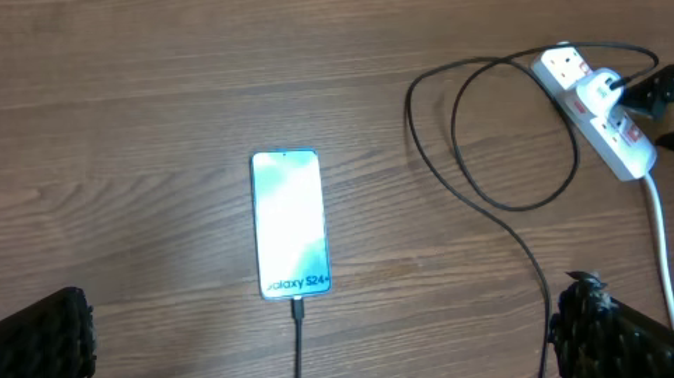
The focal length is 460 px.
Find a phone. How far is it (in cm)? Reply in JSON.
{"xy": [286, 177], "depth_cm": 50.7}
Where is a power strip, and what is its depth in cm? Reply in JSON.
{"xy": [576, 83], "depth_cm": 58.6}
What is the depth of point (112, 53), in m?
0.507
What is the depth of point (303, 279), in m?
0.484
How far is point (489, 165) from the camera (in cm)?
57.6
